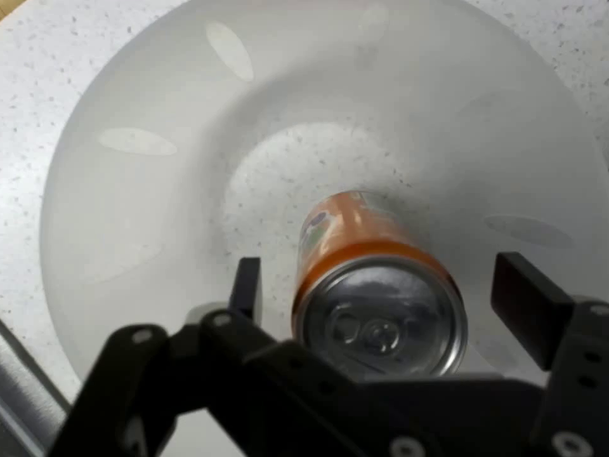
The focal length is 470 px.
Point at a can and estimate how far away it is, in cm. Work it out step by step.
Pixel: (379, 318)
Opposite edges: (297, 285), (455, 285)
Size in pixels = 455 - 297 = 158 px
Real size ≈ 5.0 cm
Distance from the camera = focal length · real size / size in pixels = 470 · 5.0 / 158 = 14.9 cm
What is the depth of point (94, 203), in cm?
17.8
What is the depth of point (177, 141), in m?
0.211
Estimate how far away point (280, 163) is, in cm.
24.0
